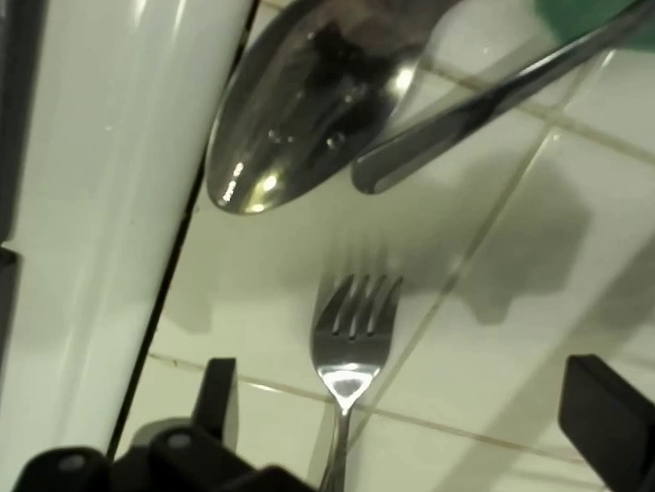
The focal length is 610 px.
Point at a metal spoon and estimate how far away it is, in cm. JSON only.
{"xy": [317, 88], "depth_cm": 12.7}
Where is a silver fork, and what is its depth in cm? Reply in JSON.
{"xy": [354, 324], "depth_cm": 18.8}
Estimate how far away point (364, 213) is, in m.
0.168
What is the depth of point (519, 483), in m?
0.243
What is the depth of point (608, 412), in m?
0.137
